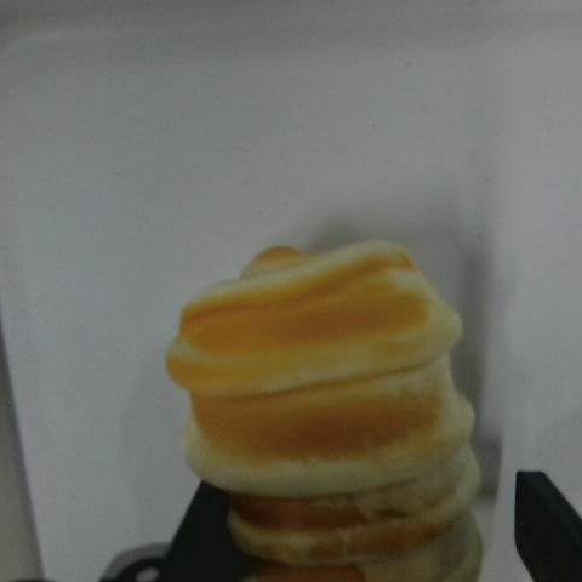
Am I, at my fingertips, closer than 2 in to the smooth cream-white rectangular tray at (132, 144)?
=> No
